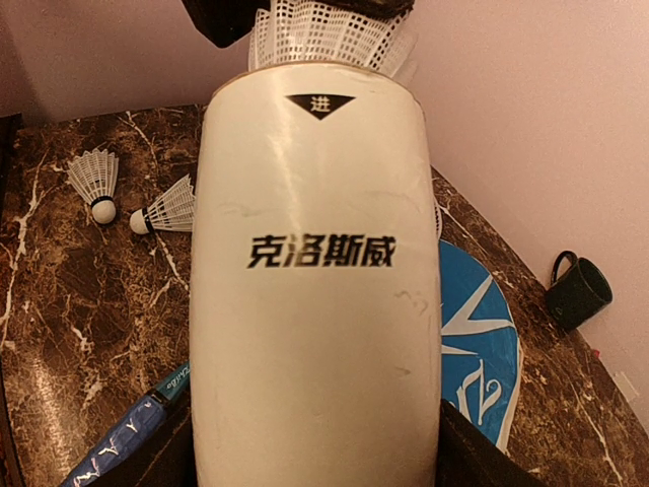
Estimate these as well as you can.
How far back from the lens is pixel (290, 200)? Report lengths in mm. approx. 61 millimeters
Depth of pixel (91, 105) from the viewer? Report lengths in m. approx. 0.473 meters
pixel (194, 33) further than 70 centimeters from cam no
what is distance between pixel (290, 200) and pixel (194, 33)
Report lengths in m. approx. 0.591 meters
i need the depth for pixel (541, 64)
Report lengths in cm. approx. 44.7 centimeters
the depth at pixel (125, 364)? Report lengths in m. approx. 0.246 meters
